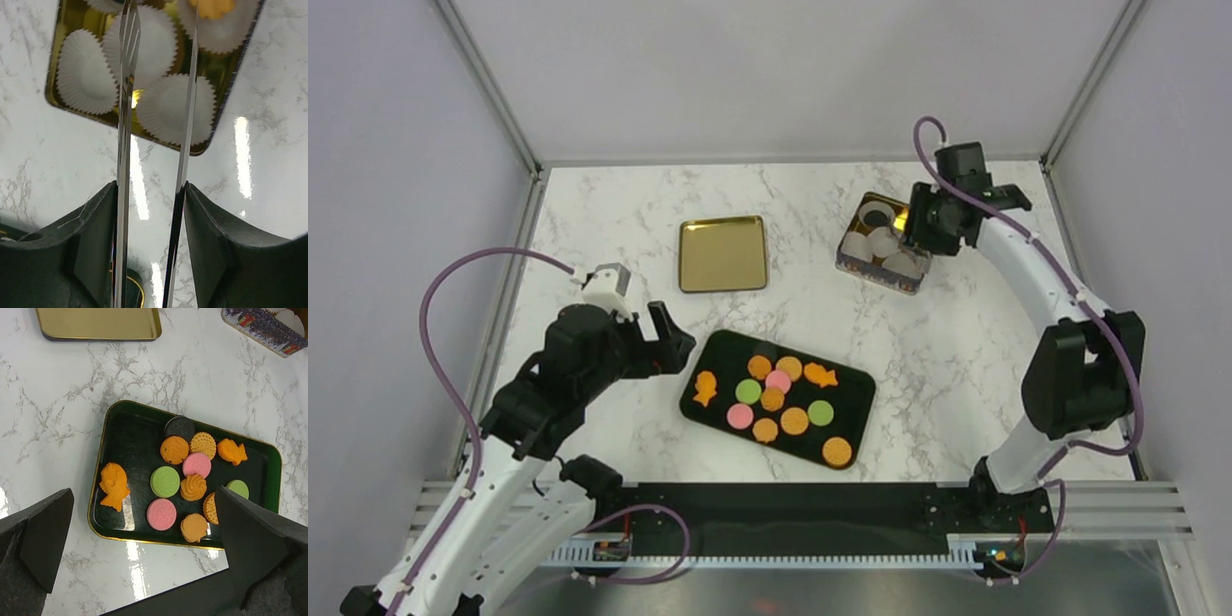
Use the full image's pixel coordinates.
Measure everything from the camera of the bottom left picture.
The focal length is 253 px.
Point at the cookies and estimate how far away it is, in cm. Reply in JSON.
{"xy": [187, 481], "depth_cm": 36.4}
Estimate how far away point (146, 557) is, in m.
0.351
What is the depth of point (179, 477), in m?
0.367
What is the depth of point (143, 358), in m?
0.377
